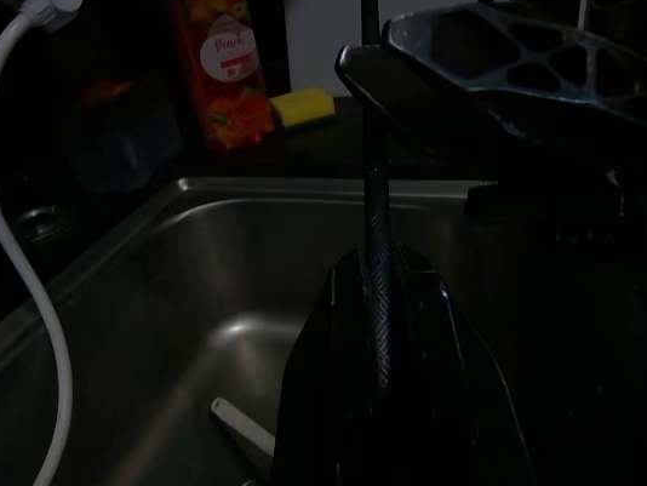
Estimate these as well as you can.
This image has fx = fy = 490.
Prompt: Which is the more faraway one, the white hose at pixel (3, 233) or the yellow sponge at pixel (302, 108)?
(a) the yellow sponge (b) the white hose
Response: a

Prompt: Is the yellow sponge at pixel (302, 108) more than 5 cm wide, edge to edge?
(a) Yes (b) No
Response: a

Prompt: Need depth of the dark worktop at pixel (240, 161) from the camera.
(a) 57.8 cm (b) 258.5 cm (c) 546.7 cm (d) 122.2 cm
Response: a

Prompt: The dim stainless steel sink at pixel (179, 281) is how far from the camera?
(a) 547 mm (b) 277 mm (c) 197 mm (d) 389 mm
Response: a

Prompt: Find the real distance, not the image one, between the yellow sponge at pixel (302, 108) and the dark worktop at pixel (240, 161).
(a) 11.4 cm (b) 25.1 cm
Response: a

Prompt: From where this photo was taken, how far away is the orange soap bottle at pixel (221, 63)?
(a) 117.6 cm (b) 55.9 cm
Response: b

